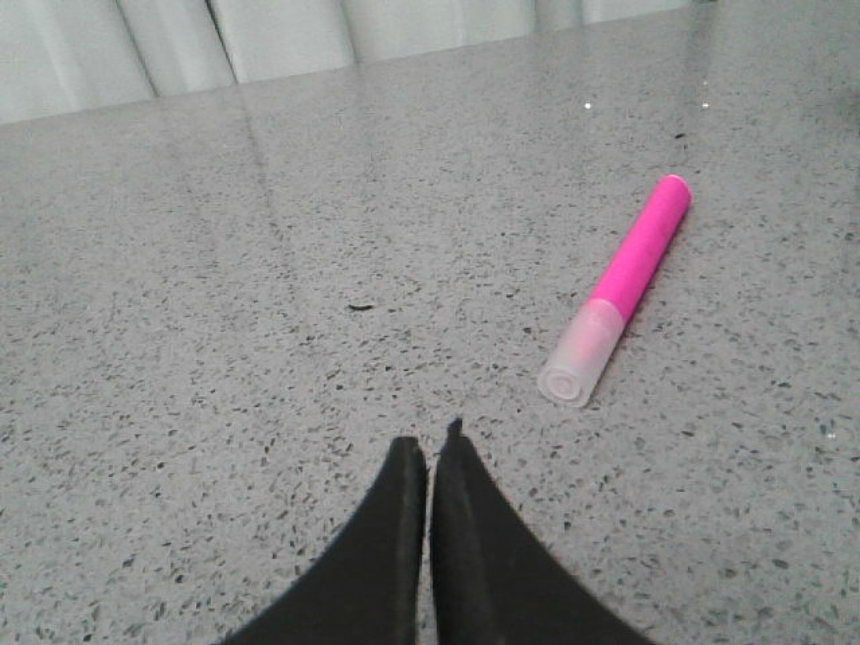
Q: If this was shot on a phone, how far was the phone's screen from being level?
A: approx. 55°
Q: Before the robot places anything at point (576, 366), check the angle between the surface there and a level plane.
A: approx. 12°
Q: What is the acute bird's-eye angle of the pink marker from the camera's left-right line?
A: approx. 57°
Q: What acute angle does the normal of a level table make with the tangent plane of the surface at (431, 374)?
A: approx. 90°
